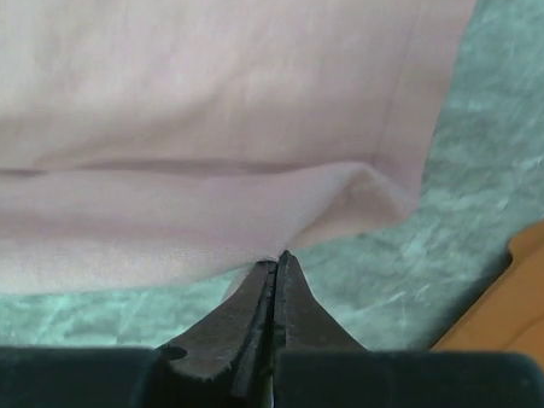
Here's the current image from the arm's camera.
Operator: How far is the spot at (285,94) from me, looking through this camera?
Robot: ~22.3 centimeters
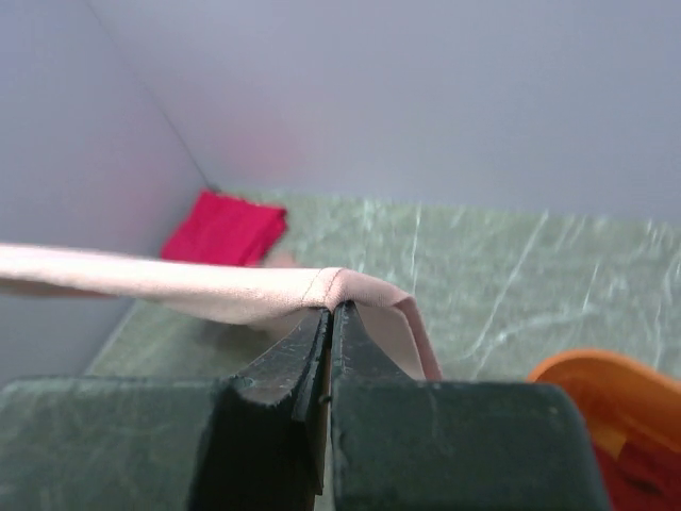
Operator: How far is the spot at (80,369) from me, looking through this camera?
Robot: ~85.3 centimeters
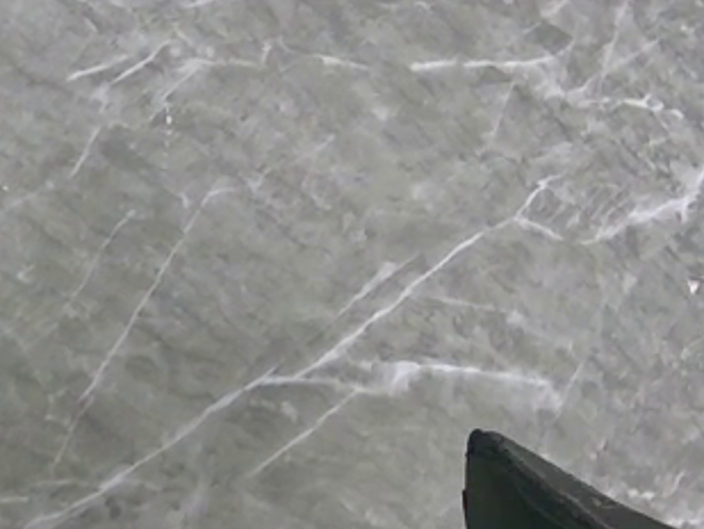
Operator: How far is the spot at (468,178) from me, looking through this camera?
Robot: ~40.6 centimeters
